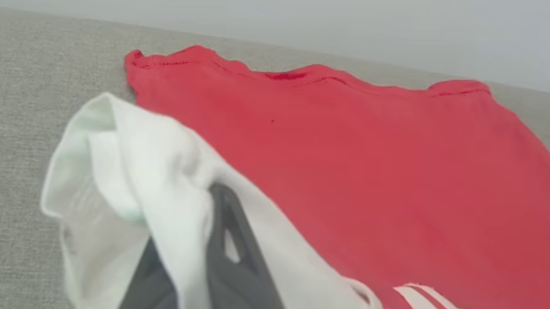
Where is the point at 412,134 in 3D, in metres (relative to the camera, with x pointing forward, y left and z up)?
(0.378, -0.103, 0.015)

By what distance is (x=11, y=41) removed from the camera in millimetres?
344

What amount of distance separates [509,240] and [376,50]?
1.483 feet

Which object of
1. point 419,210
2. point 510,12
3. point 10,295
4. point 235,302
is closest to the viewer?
point 235,302

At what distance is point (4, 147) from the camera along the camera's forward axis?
0.249m

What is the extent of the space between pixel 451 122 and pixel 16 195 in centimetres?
33.4

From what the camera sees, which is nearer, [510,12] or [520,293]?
[520,293]

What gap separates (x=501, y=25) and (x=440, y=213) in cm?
52.4

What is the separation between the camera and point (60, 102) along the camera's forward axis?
294 mm

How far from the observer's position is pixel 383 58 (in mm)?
723

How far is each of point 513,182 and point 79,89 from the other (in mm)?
316

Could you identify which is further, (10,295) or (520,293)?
(520,293)

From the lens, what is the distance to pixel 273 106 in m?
0.355

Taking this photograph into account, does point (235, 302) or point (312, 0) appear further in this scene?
point (312, 0)

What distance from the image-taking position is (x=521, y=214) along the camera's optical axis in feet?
1.098

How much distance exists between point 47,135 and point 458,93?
0.353m

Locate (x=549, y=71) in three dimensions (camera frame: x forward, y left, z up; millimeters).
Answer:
(801, -434, 132)

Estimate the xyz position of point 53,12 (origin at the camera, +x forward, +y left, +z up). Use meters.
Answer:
(0.581, 0.283, 0.183)

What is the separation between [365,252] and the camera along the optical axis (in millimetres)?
264

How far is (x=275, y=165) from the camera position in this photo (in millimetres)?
299

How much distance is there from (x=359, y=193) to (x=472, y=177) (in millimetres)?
103

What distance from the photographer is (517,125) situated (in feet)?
1.417

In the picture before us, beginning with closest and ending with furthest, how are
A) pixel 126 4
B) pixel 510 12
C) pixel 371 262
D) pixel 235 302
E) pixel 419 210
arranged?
pixel 235 302 → pixel 371 262 → pixel 419 210 → pixel 126 4 → pixel 510 12
